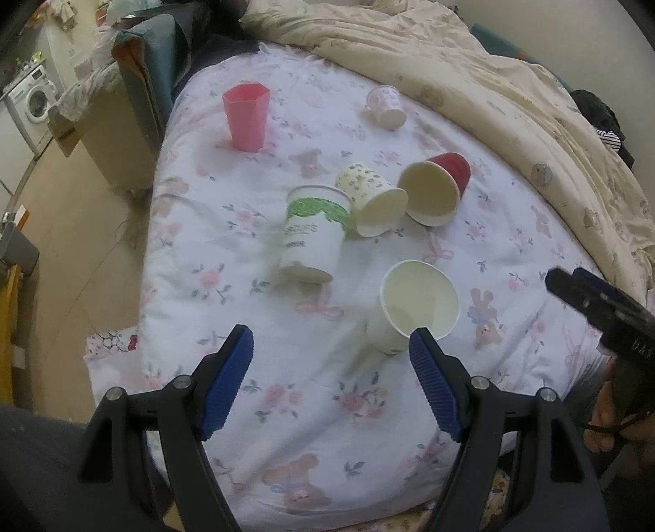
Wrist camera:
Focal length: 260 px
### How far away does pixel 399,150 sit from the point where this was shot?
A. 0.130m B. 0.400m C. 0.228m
B.

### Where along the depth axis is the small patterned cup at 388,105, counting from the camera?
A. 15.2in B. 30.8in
A.

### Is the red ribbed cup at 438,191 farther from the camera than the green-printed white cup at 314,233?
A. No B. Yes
B.

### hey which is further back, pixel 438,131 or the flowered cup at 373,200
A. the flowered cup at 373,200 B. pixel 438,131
B.

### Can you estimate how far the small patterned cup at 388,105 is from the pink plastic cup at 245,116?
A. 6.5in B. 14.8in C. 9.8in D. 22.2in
C.

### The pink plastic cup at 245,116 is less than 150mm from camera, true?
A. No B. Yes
A.

